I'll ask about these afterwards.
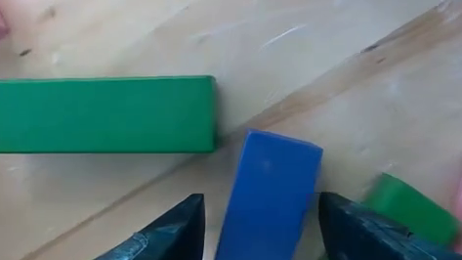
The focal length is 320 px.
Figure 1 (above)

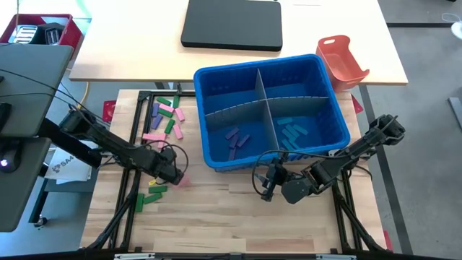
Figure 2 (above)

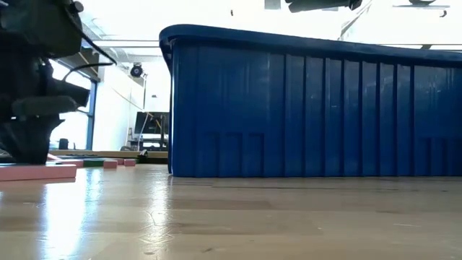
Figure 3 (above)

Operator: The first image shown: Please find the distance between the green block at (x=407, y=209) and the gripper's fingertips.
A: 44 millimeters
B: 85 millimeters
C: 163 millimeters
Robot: A
